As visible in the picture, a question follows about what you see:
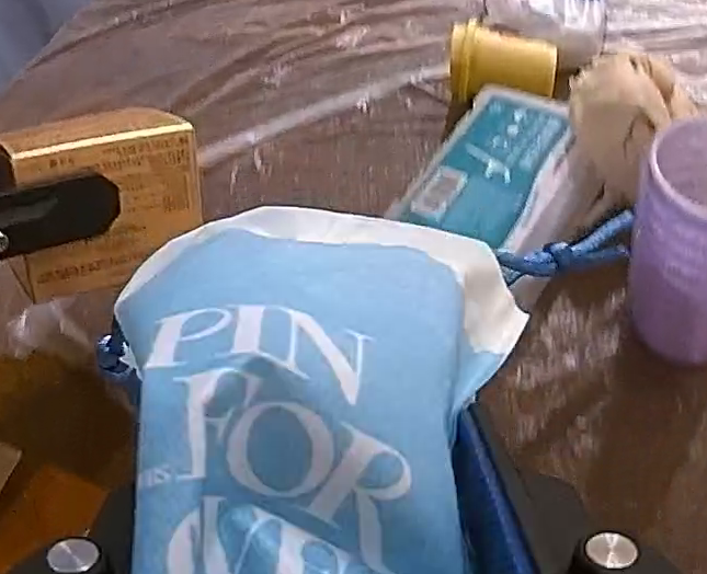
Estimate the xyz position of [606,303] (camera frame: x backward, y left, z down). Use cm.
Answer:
(-20.6, -8.1, 0.6)

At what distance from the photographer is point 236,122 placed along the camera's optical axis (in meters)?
0.304

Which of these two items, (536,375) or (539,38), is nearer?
(536,375)

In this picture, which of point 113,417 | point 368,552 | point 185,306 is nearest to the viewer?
point 368,552

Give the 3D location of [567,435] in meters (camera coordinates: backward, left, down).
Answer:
(-0.186, -0.062, 0.043)

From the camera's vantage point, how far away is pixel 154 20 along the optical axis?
0.387 meters

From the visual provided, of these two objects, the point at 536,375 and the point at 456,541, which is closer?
the point at 456,541

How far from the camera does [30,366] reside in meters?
0.251

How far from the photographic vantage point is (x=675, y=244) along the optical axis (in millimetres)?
159

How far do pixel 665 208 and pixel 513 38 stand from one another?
127mm

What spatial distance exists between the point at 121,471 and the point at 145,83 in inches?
8.59

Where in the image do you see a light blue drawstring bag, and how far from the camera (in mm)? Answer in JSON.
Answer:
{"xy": [288, 516], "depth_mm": 83}

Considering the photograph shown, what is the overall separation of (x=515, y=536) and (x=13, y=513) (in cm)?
125.5

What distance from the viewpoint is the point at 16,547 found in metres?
1.048

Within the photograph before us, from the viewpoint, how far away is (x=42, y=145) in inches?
6.80

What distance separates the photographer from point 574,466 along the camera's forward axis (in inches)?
7.10

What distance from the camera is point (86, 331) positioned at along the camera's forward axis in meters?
0.253

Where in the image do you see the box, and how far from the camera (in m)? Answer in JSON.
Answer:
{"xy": [124, 176], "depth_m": 0.177}

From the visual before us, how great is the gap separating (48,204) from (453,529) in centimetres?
12.3
